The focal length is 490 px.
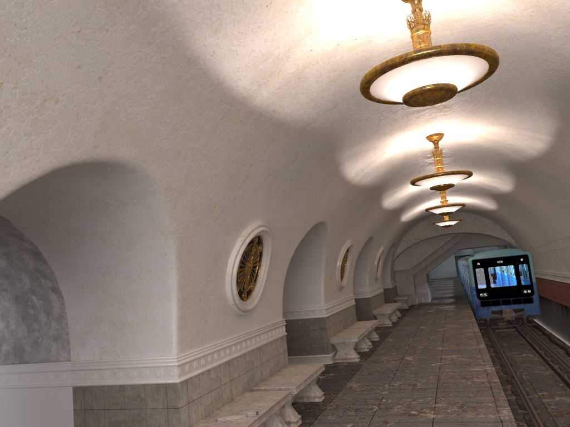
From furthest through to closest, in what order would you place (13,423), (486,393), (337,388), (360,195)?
1. (360,195)
2. (337,388)
3. (486,393)
4. (13,423)

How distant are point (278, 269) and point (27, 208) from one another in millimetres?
4016

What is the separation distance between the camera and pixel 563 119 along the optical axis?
6409 mm

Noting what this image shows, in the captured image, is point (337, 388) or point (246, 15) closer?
point (246, 15)

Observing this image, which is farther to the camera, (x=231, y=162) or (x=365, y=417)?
(x=365, y=417)

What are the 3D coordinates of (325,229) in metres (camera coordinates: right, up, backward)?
(0.81, -0.32, -9.81)

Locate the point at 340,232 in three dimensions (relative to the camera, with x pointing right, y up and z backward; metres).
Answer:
(1.24, -0.41, -10.94)

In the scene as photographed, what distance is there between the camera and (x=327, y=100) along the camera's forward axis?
5445mm

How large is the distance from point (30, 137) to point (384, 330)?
13.6 m

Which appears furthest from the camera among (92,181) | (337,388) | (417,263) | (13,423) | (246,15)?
(417,263)

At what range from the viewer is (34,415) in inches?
212

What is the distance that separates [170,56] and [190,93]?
18.6 inches

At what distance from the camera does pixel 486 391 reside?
23.0 feet

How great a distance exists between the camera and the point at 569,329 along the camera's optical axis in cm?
1461

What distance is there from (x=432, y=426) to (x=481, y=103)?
4189 millimetres

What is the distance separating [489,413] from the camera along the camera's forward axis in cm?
603

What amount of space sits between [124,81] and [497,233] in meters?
20.7

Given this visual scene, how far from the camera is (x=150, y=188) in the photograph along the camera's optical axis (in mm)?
4171

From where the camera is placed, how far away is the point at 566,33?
4347 millimetres

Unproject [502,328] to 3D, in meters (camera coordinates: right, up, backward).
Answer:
(9.14, -4.83, -20.76)

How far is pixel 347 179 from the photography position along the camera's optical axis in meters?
8.68

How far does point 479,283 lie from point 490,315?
47.2 inches

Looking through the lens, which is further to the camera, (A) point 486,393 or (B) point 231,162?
(A) point 486,393
